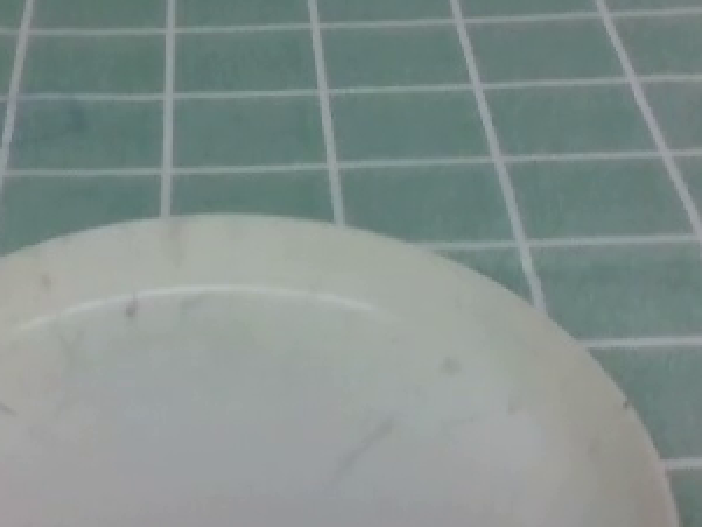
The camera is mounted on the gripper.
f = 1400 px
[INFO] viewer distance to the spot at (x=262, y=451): 13.1 in
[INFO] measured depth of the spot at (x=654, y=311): 15.2 in
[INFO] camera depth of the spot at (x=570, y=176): 17.1 in
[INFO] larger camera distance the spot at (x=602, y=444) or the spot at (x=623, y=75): the spot at (x=623, y=75)
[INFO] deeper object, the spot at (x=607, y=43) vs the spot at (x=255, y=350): the spot at (x=607, y=43)
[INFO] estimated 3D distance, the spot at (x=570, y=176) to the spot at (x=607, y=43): 3.3 in
